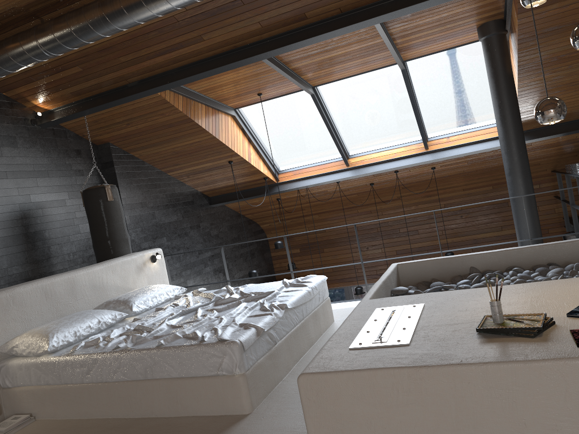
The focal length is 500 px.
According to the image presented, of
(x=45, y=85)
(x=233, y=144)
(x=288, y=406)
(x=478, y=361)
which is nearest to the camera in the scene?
(x=478, y=361)

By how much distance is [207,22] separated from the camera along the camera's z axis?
4817mm

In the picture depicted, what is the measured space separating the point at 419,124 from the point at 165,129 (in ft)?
12.2

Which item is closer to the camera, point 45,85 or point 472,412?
point 472,412

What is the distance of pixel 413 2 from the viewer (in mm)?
4556

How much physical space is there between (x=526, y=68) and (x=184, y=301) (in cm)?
466

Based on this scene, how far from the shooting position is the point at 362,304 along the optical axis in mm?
3354

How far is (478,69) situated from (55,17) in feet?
17.3

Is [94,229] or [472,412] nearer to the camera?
[472,412]

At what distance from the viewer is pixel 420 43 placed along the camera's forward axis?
6219mm

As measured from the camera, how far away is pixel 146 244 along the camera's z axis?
7.44m

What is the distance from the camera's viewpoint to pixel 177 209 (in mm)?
8332

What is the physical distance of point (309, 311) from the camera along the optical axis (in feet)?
13.0

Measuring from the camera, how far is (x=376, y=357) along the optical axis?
2.29 meters

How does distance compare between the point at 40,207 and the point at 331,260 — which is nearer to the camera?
the point at 40,207

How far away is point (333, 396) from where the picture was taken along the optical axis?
7.34 ft

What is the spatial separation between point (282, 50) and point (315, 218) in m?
6.07

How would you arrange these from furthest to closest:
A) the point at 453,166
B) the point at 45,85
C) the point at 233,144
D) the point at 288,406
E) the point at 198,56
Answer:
the point at 453,166, the point at 233,144, the point at 45,85, the point at 198,56, the point at 288,406

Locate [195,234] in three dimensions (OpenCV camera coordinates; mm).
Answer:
(-1629, 328, 8726)

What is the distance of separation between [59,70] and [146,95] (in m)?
0.92

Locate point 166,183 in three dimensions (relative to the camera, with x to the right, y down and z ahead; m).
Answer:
(-2.00, -0.52, 8.17)

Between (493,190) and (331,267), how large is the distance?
16.0 ft

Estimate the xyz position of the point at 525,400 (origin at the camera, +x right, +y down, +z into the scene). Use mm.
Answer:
(915, 719, 1949)
